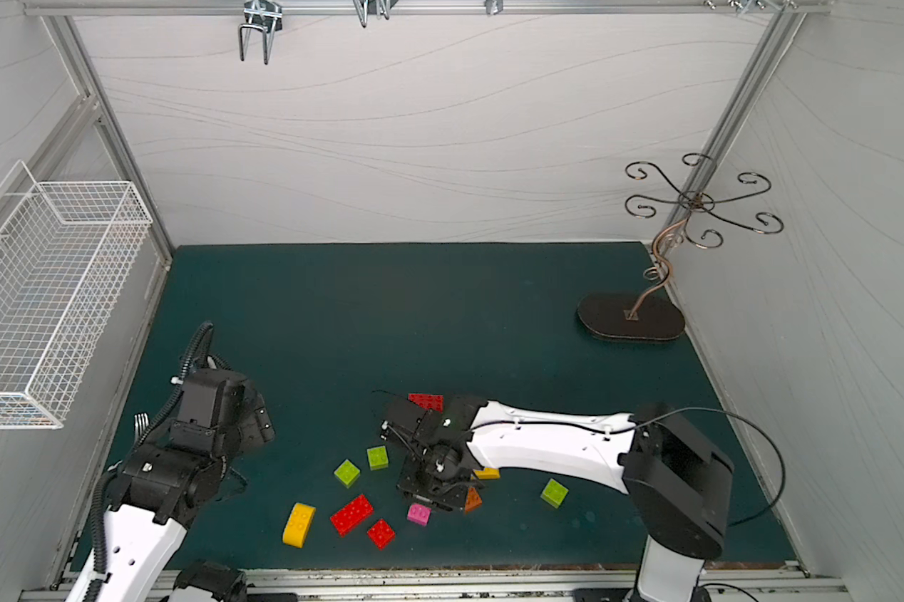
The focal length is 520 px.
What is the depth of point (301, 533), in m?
0.81
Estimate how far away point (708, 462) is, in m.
0.49
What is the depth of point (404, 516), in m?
0.82
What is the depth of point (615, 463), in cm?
48.2
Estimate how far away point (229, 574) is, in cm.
67.3
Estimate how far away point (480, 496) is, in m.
0.85
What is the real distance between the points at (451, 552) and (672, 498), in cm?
45.6
